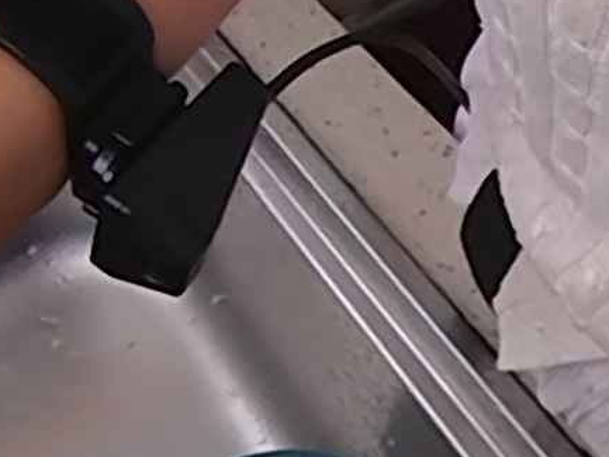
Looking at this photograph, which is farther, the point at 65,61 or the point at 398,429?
the point at 398,429

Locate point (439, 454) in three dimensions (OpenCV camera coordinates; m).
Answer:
(0.060, 0.102, 0.464)

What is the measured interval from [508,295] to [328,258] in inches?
4.92

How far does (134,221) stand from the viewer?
0.257 metres

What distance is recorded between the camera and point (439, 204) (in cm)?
49.9

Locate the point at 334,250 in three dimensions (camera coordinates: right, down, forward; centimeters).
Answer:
(1.4, 1.0, 48.5)

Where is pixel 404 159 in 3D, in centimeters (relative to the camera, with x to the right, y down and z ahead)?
(5.2, -3.7, 52.0)

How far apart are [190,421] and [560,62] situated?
1.625ft

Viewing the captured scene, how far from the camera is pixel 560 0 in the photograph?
0.670ft

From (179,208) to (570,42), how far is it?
11.0cm

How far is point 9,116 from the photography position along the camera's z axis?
240mm

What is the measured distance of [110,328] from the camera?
68.0cm

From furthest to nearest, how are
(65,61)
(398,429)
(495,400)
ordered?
(398,429)
(495,400)
(65,61)

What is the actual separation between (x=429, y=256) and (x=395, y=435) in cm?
9.0

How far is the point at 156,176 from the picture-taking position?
262mm

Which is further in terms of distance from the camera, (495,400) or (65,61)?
(495,400)

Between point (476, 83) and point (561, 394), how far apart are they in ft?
0.424

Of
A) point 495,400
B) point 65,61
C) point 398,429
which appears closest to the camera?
point 65,61

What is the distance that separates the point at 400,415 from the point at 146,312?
25.2 centimetres

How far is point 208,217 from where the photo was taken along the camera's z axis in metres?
0.268

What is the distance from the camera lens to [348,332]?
48.9cm

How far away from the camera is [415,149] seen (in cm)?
52.3
